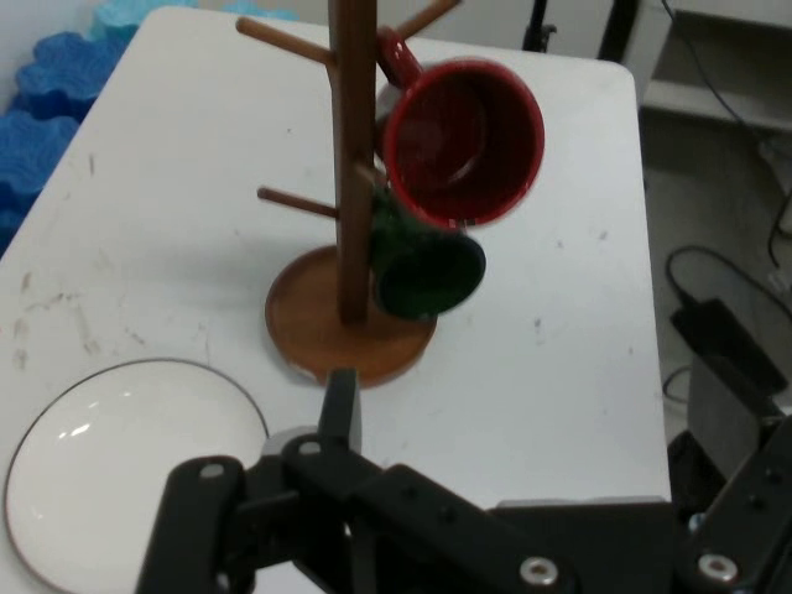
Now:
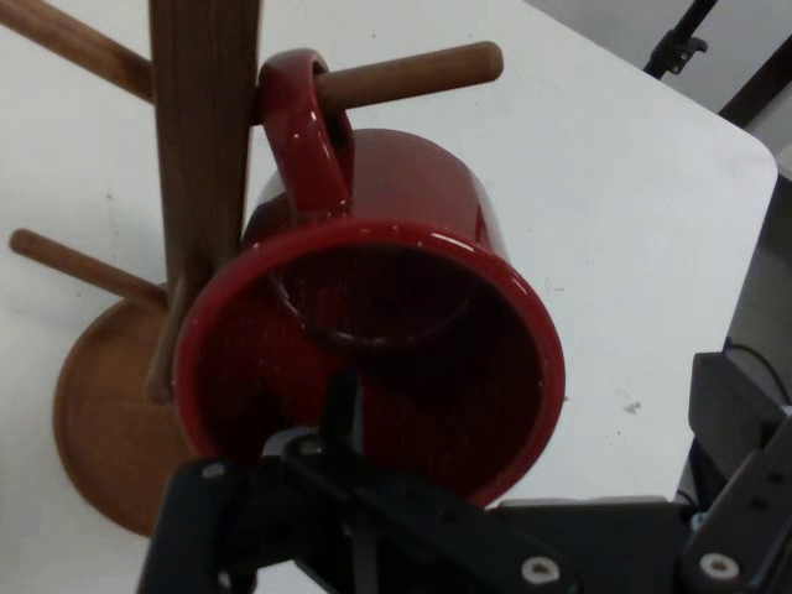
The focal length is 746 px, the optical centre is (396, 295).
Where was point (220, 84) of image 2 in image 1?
[364, 43]
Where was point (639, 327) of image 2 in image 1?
[587, 193]
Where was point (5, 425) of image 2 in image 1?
[242, 365]
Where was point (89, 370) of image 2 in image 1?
[278, 315]
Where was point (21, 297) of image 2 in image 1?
[214, 299]
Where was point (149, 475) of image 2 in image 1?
[339, 357]
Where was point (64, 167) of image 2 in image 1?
[201, 225]
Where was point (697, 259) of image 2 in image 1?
[606, 144]
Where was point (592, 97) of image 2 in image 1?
hidden
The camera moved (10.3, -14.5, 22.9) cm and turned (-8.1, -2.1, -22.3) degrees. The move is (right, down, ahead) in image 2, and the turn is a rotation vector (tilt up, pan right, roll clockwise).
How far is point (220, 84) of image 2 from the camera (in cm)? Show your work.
Match in image 1: (364, 43)
Lens distortion: small
With the camera's turn undone = (364, 43) rotated by (8.1, 2.1, 22.3) degrees = (515, -66)
Disparity in x = 515 − 220 = 295 px
Pixels from centre = 515 − 396 = 119 px
Depth = (focal length × move right − pixels from centre × move ahead) / disparity = (746 × 10.3 − 119 × 22.9) / 295 = (7683.8 − 2725.1) / 295 = 4958.7 / 295 = 16.8 cm
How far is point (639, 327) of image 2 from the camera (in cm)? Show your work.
Match in image 1: (587, 193)
Lens distortion: small
With the camera's turn undone = (587, 193) rotated by (8.1, 2.1, 22.3) degrees = (666, 173)
Disparity in y = 173 − 327 = -154 px
Pixels from centre = 173 − 295 = -122 px
Depth = (focal length × move down − pixels from centre × move ahead) / disparity = (746 × (-14.5) − (-122) × 22.9) / (-154) = (-10817 − (-2793.8)) / (-154) = -8023.2 / (-154) = 52.1 cm
